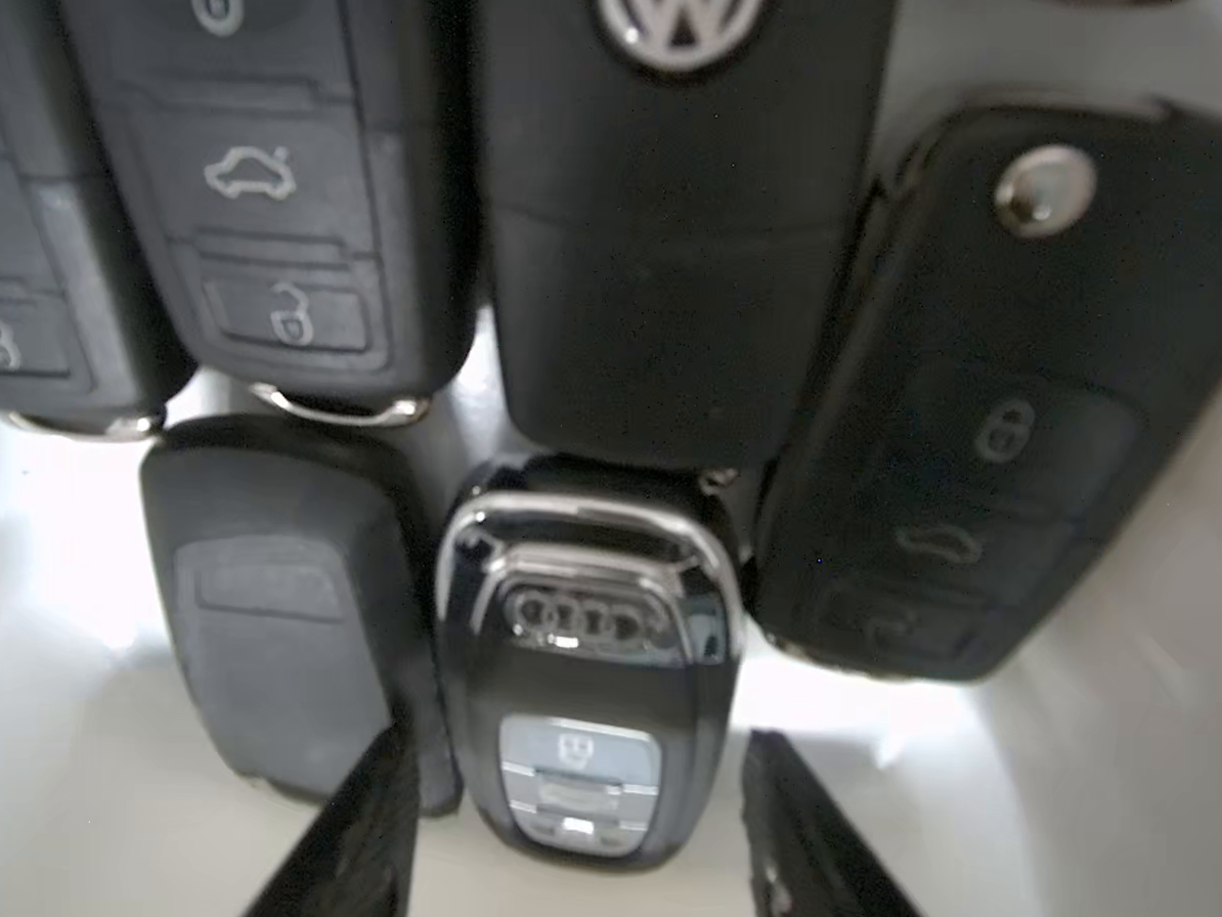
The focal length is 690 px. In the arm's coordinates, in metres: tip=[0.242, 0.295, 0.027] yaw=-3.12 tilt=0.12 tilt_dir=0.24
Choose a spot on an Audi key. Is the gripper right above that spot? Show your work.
Audi key: at (590, 658)
Where the gripper would land: (593, 759)
Gap right in the image ≈ 0.000 m
Gap up in the image ≈ 0.020 m
Image right, in the arm's axes = (cos(yaw), sin(yaw)) = (cos(-3.12), sin(-3.12)) = (-1.000, -0.022)
Image up, in the arm's axes = (-sin(yaw), cos(yaw)) = (0.022, -1.000)
Move = gap right × image right + gap up × image up = 0.000 × (-1.000, -0.022) + 0.020 × (0.022, -1.000) = (0.000, -0.020) m
Goal = tip + move = (0.242, 0.295) + (0.000, -0.020) = (0.242, 0.275) m
Length of the move = √(0.000² + (-0.020)²) = 0.02000 m
Lined up (within 0.02 m)? 0.02000 ≥ 0.02, so no
